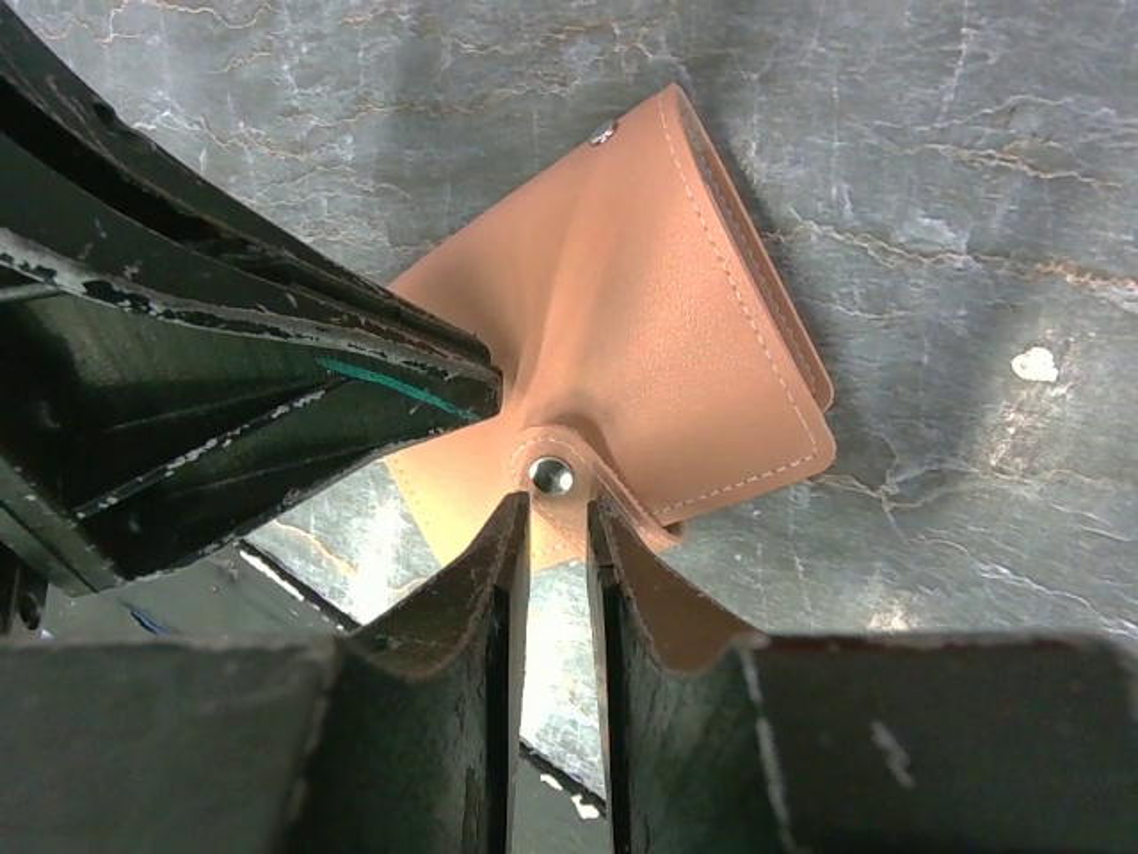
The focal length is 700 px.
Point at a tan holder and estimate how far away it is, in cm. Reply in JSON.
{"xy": [617, 285], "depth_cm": 14.1}
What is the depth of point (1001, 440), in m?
0.129
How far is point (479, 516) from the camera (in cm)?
17.2
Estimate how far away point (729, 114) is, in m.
0.139
